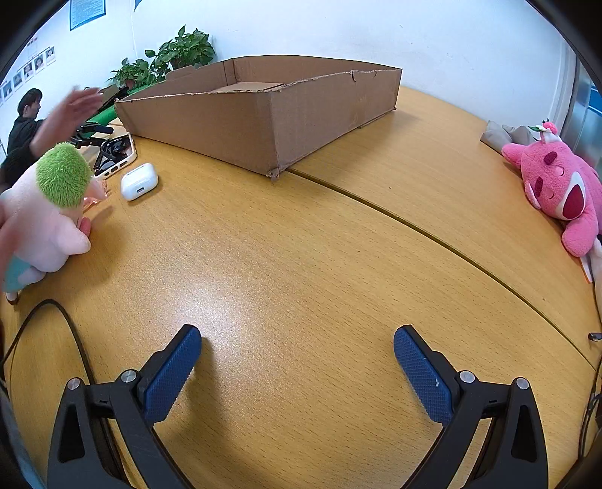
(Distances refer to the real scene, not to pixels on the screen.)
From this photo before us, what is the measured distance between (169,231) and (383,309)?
16.2cm

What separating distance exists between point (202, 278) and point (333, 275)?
8.0cm

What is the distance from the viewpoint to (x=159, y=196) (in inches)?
7.42

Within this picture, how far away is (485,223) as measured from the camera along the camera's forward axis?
153 mm

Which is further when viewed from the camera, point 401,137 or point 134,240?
point 401,137

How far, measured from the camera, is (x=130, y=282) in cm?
13.3

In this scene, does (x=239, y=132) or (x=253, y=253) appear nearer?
(x=253, y=253)

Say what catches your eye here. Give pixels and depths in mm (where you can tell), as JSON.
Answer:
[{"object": "white wall", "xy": [339, 29]}, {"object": "seated person", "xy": [23, 120]}, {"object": "cardboard box", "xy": [263, 124], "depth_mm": 151}, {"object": "wooden table", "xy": [301, 233], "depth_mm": 153}]

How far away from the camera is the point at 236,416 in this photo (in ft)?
0.295

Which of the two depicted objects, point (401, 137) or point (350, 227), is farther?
point (401, 137)

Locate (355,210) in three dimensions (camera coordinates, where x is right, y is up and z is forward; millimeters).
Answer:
(42, 36, 164)

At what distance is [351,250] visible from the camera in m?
0.143

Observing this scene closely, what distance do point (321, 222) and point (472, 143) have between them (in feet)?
1.137

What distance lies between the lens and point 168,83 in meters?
0.356

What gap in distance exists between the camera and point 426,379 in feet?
0.239

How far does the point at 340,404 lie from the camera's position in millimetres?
91

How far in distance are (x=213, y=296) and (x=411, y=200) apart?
0.163m

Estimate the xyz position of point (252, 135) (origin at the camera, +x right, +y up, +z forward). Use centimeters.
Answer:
(-3.8, 10.0, 16.6)
